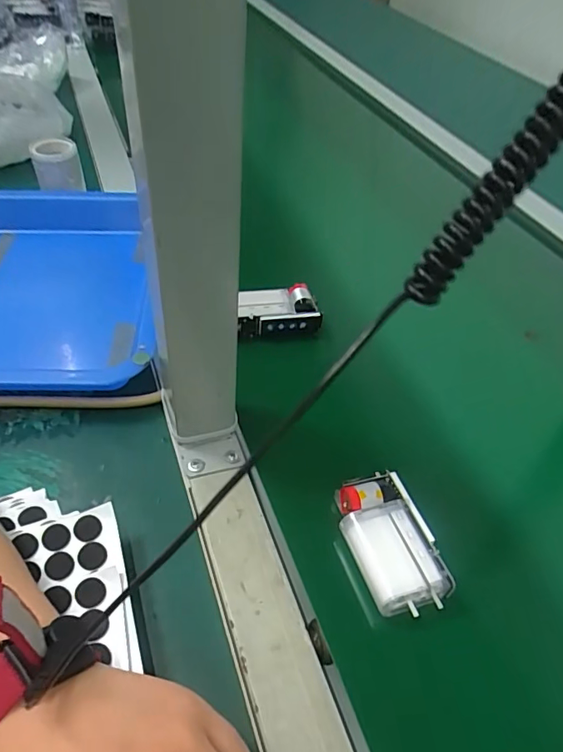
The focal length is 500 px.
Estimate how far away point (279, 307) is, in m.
0.403
